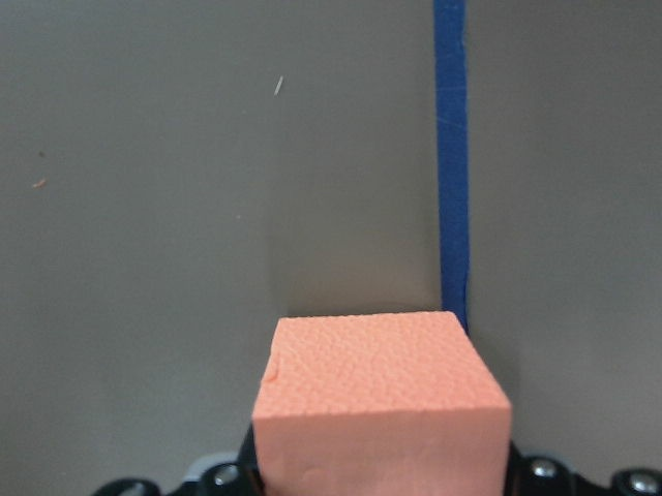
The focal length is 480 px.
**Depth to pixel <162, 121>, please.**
16.0 cm.

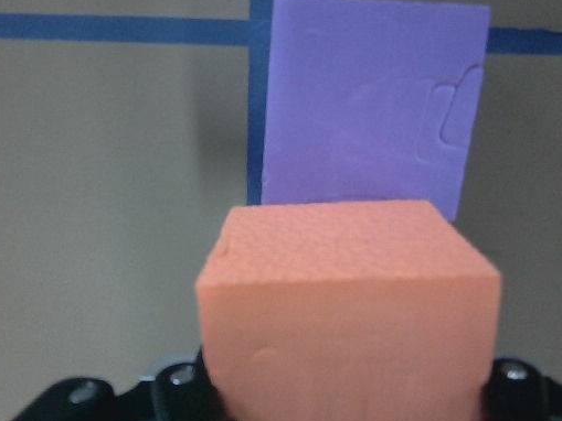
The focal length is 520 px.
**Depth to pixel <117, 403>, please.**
10.1 cm.

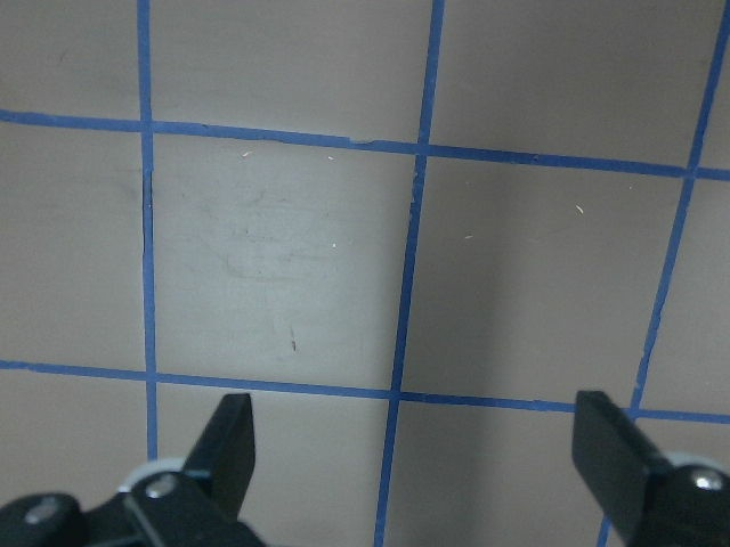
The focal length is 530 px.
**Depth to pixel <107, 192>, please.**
47.3 cm.

